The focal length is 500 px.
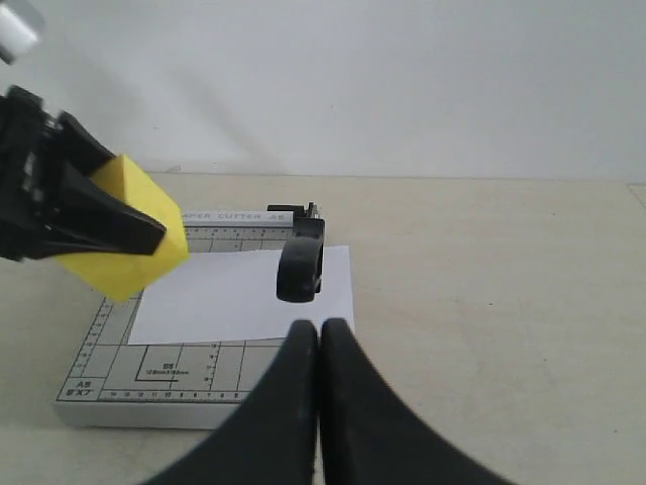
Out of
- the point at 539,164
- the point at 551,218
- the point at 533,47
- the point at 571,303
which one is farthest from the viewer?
the point at 539,164

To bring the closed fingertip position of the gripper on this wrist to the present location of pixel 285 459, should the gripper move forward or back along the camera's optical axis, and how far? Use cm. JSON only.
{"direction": "back", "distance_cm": 5.7}

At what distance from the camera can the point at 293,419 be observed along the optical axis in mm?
75

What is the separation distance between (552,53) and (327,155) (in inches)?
11.21

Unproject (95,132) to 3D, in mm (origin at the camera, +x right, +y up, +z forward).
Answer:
(-294, 113, 652)

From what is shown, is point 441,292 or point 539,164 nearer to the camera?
point 441,292

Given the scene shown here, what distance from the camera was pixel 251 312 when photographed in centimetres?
43.5

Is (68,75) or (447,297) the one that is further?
(68,75)

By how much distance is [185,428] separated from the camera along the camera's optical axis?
386 millimetres

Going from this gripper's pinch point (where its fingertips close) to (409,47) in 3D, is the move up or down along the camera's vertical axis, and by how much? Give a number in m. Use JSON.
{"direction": "up", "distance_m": 0.224}

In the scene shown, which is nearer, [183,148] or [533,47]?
[533,47]

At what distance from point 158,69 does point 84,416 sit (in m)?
0.389

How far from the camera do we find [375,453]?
0.066 meters

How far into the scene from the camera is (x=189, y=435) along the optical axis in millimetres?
386

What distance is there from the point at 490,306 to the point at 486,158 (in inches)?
9.20

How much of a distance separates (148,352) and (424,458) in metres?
0.379

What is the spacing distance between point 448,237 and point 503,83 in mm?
190

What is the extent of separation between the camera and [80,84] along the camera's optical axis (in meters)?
0.608

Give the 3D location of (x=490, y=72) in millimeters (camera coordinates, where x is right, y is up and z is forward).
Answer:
(192, 169, 572)

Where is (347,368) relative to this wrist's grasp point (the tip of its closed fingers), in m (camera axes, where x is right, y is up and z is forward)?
(0.005, 0.005, -0.029)

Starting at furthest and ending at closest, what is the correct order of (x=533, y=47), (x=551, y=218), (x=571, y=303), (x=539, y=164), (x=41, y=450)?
1. (x=539, y=164)
2. (x=551, y=218)
3. (x=533, y=47)
4. (x=571, y=303)
5. (x=41, y=450)

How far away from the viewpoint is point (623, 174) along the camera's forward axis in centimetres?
65.1

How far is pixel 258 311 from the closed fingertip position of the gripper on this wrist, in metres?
0.325

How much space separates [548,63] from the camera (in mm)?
562

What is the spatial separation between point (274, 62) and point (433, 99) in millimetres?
194

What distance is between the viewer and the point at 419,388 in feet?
1.368

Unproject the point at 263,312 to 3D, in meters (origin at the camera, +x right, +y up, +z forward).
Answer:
(-0.050, -0.081, 0.435)
